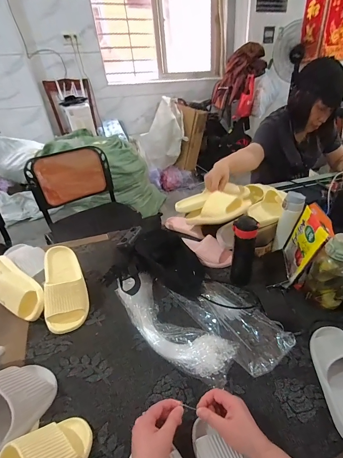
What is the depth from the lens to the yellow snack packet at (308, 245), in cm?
79.3
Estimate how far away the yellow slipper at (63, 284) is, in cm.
71.5
